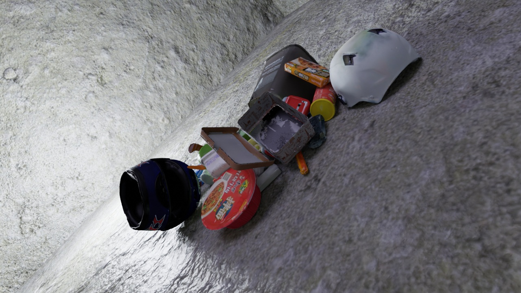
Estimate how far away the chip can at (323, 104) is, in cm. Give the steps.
Edges: (326, 85), (326, 121)
True size across the line of sight ≈ 11.2 cm
Size in pixels = 121 - 85 = 36 px
Focal length ≈ 370 px
Depth = focal length × true size / size in pixels = 370 × 11.2 / 36 = 115.1 cm
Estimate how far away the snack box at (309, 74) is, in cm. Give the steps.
Edges: (289, 61), (329, 82)
True size across the line of sight ≈ 14.1 cm
Size in pixels = √((329 - 289)² + (82 - 61)²) = 45 px
Depth = focal length × true size / size in pixels = 370 × 14.1 / 45 = 115.9 cm
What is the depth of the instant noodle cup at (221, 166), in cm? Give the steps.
Edges: (202, 146), (260, 173)
True size across the line of sight ≈ 18.5 cm
Size in pixels = √((260 - 202)² + (173 - 146)²) = 64 px
Depth = focal length × true size / size in pixels = 370 × 18.5 / 64 = 107.0 cm
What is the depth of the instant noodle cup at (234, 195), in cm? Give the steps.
Edges: (230, 168), (230, 228)
True size across the line of sight ≈ 15.9 cm
Size in pixels = 228 - 168 = 60 px
Depth = focal length × true size / size in pixels = 370 × 15.9 / 60 = 98.0 cm
